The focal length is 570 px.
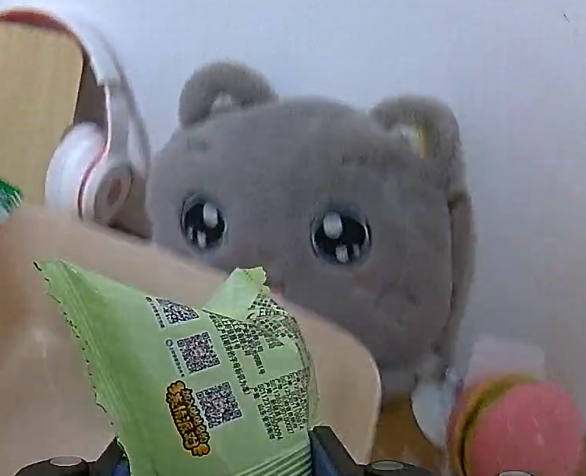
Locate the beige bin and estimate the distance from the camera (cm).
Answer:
(12,376), 39.0 cm

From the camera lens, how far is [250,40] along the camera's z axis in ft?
1.44

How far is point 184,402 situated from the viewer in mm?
113

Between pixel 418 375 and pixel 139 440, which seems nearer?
pixel 139 440

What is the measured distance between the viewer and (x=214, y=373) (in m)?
0.12

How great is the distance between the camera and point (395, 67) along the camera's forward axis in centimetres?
40.8

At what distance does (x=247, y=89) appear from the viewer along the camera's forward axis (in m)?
0.43

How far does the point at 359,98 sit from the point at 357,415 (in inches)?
9.13

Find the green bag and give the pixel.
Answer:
(218, 422)

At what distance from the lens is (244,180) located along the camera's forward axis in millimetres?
415

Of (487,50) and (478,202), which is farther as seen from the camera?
(478,202)

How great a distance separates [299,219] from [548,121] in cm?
19.5

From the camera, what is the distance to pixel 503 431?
13.42 inches

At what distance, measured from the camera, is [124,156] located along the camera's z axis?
48.7cm

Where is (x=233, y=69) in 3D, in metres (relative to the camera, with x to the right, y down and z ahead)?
(-0.043, -0.128, 0.429)

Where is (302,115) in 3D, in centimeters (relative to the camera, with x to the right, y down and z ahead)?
(0.8, -8.8, 41.3)

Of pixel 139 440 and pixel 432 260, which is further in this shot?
pixel 432 260

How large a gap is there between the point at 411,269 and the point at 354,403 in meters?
0.12

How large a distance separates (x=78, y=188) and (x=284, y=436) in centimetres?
39.0
